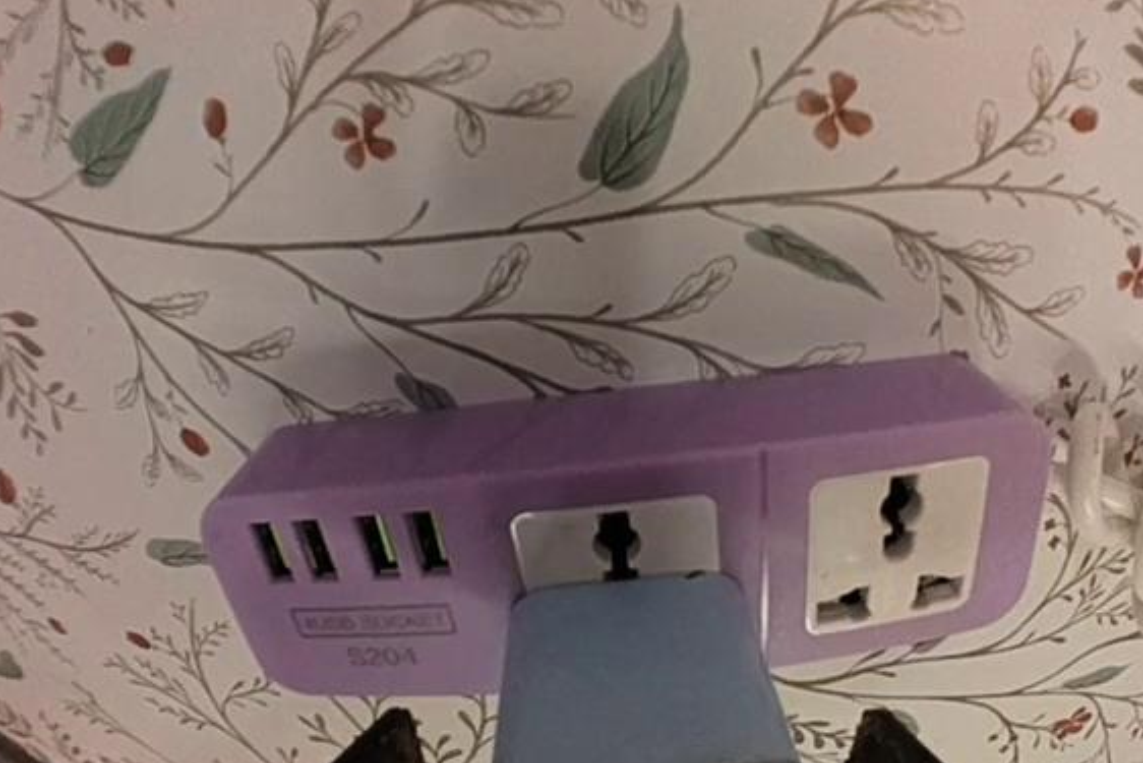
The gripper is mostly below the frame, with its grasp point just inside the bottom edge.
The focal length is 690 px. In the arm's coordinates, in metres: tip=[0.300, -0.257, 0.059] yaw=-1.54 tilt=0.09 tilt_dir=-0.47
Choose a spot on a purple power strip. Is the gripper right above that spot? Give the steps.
Purple power strip: at (344, 627)
Going straight down, the gripper lands at: (636, 753)
Offset right in the picture ≈ -0.054 m
Offset up in the picture ≈ -0.001 m
Picture right, in the arm's axes = (cos(yaw), sin(yaw)) = (cos(-1.54), sin(-1.54)) = (0.031, -1.000)
Picture up, in the arm's axes = (-sin(yaw), cos(yaw)) = (1.000, 0.031)
Move = offset right × picture right + offset up × picture up = -0.054 × (0.031, -1.000) + (-0.001) × (1.000, 0.031) = (-0.003, 0.054) m
New position = tip + move = (0.300, -0.257) + (-0.003, 0.054) = (0.297, -0.203) m
Length of the move = √((-0.003)² + 0.054²) = 0.054 m
Lined up (within 0.02 m)? 0.054 ≥ 0.02, so no
